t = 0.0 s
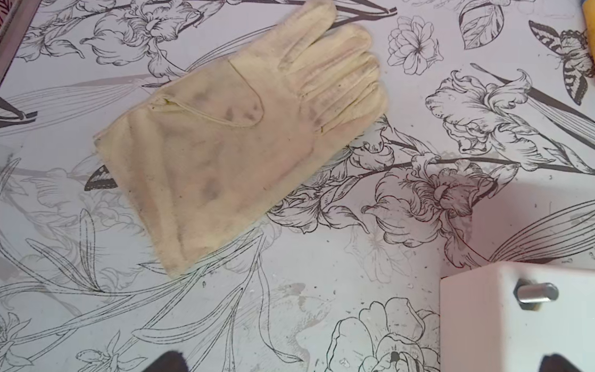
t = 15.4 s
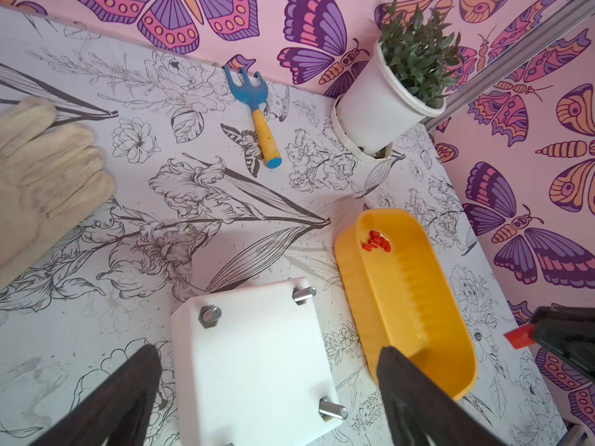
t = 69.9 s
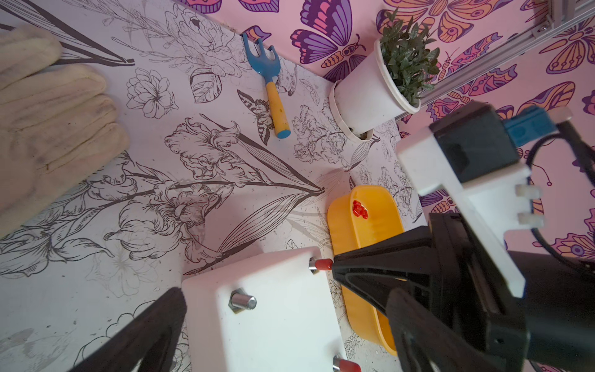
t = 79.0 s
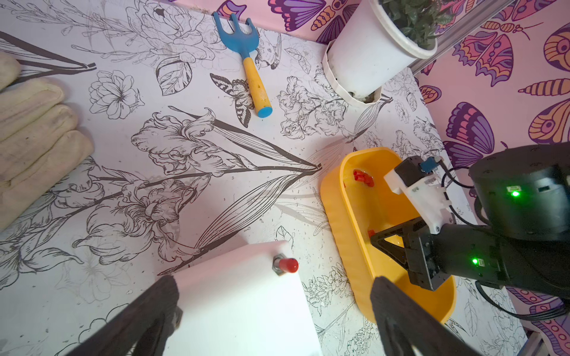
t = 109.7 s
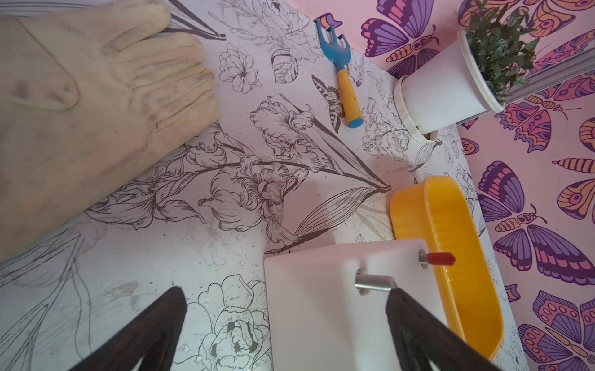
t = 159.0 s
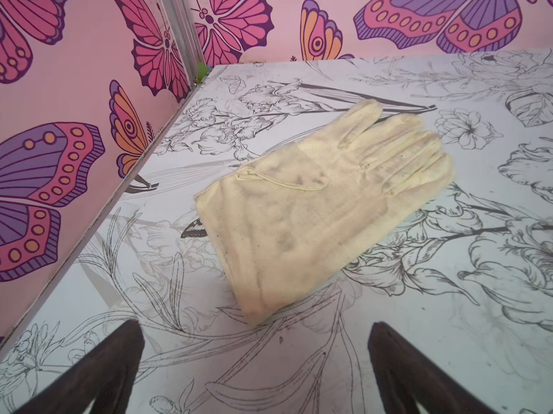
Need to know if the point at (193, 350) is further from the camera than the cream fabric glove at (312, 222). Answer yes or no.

no

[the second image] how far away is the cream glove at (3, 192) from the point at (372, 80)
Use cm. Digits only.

51.6

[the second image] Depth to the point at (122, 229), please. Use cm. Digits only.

25.6

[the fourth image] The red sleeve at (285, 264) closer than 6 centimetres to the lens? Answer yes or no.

no

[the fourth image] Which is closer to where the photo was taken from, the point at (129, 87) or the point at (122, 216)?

point at (122, 216)

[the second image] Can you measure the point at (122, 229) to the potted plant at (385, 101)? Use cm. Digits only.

44.1

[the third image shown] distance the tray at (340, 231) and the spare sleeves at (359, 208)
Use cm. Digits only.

12.0

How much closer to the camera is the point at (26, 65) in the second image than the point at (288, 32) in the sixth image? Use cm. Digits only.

14.2

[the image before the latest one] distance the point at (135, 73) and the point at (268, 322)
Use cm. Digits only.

24.5

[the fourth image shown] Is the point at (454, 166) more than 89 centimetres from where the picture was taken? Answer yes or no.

no

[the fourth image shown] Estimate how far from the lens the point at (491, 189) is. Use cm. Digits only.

17.8

